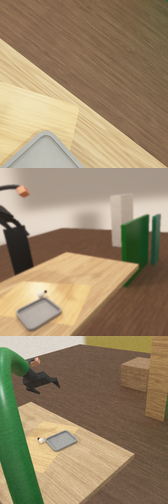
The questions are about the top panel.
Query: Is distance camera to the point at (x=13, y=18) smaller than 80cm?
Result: No.
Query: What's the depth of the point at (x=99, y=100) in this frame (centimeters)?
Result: 131cm.
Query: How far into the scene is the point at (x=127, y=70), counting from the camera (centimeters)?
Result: 145cm.
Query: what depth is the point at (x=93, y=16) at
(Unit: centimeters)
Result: 152cm.
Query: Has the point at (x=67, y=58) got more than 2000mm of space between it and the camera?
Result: No.
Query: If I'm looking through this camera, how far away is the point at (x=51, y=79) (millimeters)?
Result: 461mm.
